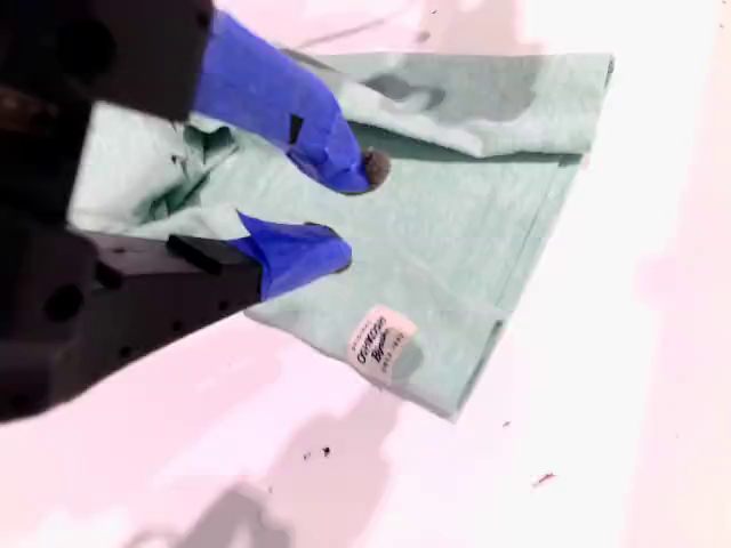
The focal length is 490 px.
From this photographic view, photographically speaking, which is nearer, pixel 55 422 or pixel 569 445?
pixel 569 445

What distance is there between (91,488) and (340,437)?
103 millimetres

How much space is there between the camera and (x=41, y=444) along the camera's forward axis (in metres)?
0.207

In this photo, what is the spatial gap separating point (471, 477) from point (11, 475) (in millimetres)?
187

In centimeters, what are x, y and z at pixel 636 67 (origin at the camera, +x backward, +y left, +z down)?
(-18.3, -8.9, -7.9)

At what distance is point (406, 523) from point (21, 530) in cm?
15.5

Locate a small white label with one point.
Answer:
(380, 339)

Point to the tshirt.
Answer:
(503, 193)

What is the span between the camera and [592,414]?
0.482 feet

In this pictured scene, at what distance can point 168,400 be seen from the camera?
198 millimetres

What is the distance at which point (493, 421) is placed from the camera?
0.156m

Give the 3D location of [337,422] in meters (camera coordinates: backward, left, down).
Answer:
(-0.174, 0.019, 0.062)

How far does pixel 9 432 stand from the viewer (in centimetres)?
21.4

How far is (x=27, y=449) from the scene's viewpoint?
208 mm

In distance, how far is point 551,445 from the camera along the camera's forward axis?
0.486 ft

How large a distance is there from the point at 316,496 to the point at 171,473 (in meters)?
0.059

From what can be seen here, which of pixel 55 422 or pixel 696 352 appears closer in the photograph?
pixel 696 352

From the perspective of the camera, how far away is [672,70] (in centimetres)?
17.8
